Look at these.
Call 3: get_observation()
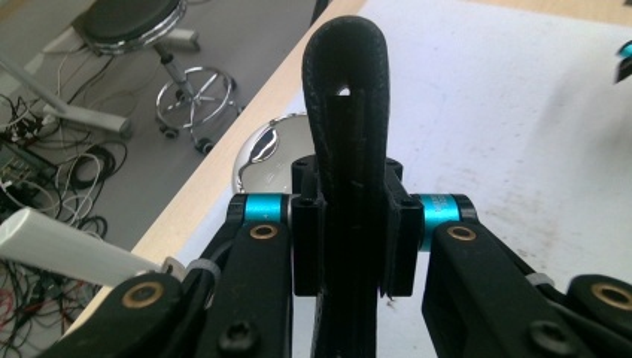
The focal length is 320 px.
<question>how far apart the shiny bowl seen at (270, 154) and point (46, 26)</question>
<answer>They're about 1589 millimetres apart.</answer>
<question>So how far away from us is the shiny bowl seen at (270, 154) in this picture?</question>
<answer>I'd estimate 308 millimetres.</answer>
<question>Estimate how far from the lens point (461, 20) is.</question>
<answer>Estimated at 504 millimetres.</answer>
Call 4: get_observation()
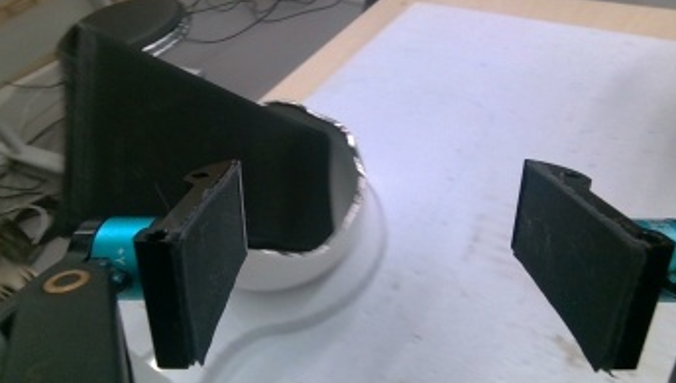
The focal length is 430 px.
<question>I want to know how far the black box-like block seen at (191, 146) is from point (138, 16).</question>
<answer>Around 987 millimetres, point to point.</answer>
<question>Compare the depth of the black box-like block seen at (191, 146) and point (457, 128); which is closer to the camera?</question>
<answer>Closer: the black box-like block seen at (191, 146)</answer>
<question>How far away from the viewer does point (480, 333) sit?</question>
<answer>Roughly 285 millimetres.</answer>
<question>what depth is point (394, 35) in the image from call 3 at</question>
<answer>I'd estimate 515 millimetres.</answer>
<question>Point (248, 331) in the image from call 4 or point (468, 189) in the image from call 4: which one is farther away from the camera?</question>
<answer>That would be point (468, 189) in the image from call 4.</answer>
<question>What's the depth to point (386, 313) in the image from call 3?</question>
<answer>It's 321 millimetres away.</answer>
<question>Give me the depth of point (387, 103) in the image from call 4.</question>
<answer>Somewhere near 472 millimetres.</answer>
